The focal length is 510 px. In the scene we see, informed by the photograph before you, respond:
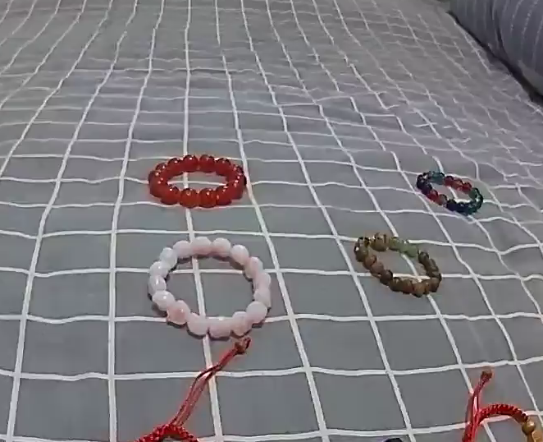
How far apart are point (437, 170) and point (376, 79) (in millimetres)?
279

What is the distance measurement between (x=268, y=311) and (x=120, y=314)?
0.268 ft

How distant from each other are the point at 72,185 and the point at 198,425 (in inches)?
8.74

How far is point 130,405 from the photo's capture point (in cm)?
21.8

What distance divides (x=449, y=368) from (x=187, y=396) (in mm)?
152

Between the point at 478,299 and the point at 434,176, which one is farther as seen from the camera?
the point at 434,176

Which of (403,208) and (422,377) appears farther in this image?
(403,208)

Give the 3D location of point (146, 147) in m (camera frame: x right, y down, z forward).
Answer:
(-0.106, -0.065, 0.426)

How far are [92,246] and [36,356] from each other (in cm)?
8.9

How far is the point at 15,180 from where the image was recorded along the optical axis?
354 millimetres

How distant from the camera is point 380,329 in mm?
285

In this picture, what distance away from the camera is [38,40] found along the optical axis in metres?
0.689

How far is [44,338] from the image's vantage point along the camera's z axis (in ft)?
0.782

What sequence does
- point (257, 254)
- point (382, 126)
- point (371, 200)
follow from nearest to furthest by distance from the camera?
1. point (257, 254)
2. point (371, 200)
3. point (382, 126)

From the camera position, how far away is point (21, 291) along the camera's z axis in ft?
0.852

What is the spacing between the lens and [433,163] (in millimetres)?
490

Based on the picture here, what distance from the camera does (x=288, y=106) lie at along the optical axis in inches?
22.06

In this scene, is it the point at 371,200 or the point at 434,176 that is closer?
the point at 371,200

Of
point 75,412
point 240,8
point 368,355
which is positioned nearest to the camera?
point 75,412

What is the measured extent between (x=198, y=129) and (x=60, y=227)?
19.4cm

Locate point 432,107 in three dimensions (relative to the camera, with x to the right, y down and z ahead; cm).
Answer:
(22.5, -16.1, 66.4)

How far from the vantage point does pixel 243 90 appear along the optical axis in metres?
0.585

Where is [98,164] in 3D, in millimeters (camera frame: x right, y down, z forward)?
(-136, -48, 389)
